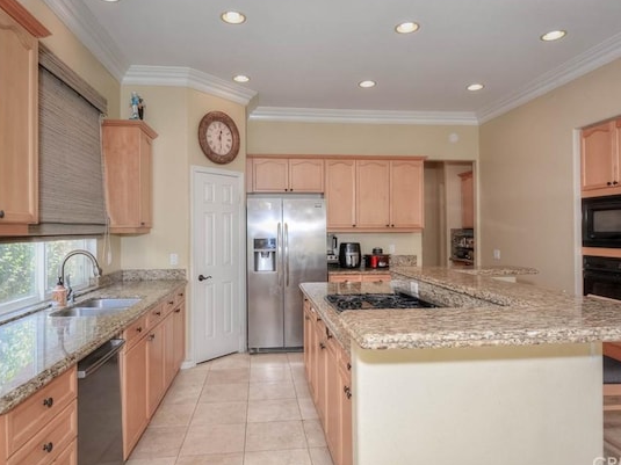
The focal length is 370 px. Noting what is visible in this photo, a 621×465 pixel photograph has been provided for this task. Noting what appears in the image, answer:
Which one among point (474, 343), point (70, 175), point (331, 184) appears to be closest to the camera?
point (474, 343)

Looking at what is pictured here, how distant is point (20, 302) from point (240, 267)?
216 centimetres

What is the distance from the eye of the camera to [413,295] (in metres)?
2.56

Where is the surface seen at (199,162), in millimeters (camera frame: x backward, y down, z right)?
(-3675, -708, -1132)

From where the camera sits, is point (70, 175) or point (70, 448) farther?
point (70, 175)

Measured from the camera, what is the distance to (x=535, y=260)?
400 centimetres

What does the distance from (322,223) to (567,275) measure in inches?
97.8

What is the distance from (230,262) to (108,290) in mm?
1304

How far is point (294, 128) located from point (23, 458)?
165 inches

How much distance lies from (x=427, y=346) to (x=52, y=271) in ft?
8.60

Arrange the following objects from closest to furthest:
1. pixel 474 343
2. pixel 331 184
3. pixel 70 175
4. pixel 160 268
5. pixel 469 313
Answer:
pixel 474 343 < pixel 469 313 < pixel 70 175 < pixel 160 268 < pixel 331 184

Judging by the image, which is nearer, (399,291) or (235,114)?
(399,291)

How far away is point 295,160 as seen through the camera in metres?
4.49

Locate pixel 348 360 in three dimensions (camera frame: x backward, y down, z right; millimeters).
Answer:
(-1676, 580, 173)

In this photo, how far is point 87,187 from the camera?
265cm

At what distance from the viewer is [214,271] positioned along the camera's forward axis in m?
3.81

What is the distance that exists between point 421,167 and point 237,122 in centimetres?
239

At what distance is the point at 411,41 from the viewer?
3.02 meters

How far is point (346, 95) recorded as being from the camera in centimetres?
424

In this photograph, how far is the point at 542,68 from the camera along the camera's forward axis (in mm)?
3578

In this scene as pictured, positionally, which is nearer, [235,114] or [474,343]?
[474,343]

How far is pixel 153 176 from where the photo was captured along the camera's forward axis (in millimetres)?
3514

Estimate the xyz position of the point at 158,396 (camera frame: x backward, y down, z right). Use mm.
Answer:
(-2650, 1183, -1102)
